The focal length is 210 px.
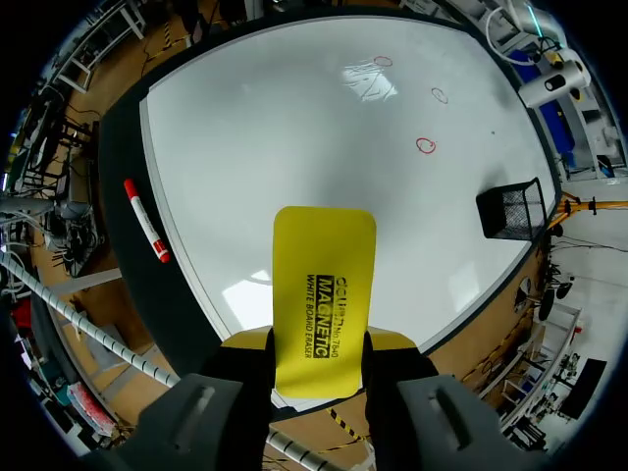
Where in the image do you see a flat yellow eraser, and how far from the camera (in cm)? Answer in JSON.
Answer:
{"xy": [323, 284], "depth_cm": 9.3}

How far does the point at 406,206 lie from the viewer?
0.237m

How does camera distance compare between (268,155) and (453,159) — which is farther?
(453,159)

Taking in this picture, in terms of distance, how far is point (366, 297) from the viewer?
0.095 meters

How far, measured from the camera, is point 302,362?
0.092m

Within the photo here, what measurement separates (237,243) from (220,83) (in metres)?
0.233

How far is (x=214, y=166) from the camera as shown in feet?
0.700

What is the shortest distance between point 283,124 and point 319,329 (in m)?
0.226

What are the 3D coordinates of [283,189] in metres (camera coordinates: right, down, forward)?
(-0.040, -0.056, 0.223)

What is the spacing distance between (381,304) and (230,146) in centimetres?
26.8

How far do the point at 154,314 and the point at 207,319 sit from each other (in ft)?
0.320

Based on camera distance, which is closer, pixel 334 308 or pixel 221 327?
pixel 334 308

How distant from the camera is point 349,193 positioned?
0.230 metres

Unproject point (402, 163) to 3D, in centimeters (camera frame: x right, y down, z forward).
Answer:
(10.6, -9.8, 23.5)

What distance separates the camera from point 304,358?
9.2 centimetres

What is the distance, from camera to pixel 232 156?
0.215m

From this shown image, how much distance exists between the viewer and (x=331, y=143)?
22.5 cm

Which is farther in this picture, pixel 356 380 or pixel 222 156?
pixel 222 156
